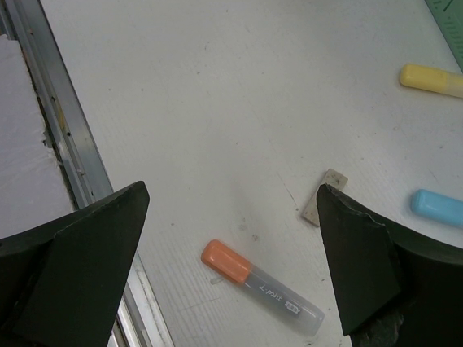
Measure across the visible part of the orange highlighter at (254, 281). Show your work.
Physical span ≈ 11.9 cm
Opposite edges: (206, 247), (320, 327)
Span in pixels = √((320 − 206)² + (327 − 247)²) = 139 px
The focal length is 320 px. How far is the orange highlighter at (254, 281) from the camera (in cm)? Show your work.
Depth = focal length × physical span ÷ span in pixels = 320 × 11.9 ÷ 139 = 27.4 cm
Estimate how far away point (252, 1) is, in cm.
38.5
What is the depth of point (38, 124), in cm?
34.9
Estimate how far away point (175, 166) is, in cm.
32.7
